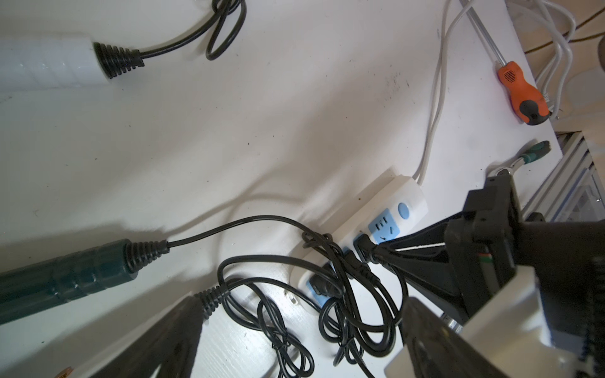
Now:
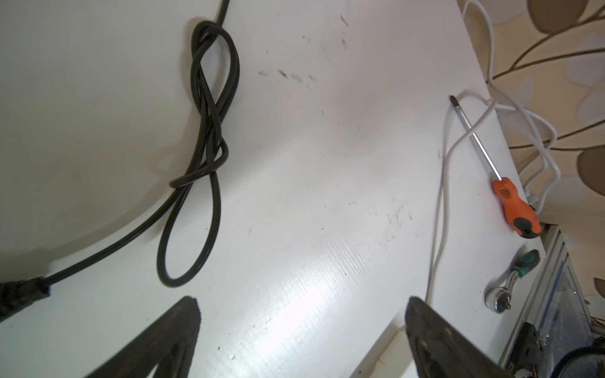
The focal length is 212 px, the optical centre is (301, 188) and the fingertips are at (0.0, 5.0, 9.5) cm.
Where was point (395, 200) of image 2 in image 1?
[392, 66]
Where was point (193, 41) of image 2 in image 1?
out of view
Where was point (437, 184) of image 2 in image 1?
[435, 62]
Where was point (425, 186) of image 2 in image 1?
[422, 60]
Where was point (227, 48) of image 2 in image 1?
out of view
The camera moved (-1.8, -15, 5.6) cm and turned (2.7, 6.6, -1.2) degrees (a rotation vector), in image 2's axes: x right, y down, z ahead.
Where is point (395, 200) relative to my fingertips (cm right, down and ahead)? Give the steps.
Same point in image 1: (392, 66)
Lens distortion: small, but non-square pixels can throw off triangulation
Depth: about 24.6 cm
Right of the camera = (x - centre x) * depth / focal length = (395 - 301) * 24.6 / 212 = 10.9 cm
Down from the camera = (y - centre y) * depth / focal length = (200 - 188) * 24.6 / 212 = 1.4 cm
From the fingertips = (right, down, depth) - fingertips = (10.9, 1.4, 24.6) - (0.0, 5.0, 9.5) = (10.9, -3.6, 15.1) cm
Would the fingertips close on that exact spot? no
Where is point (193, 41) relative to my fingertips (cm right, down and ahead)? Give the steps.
Same point in image 1: out of view, so can't triangulate
Depth: about 15.5 cm
Right of the camera: about -7.9 cm
Down from the camera: about -10.1 cm
From the fingertips = (right, down, depth) - fingertips = (-7.9, -10.1, 15.5) - (0.0, 5.0, 9.5) = (-7.9, -15.1, 6.0) cm
Would the fingertips close on that exact spot? no
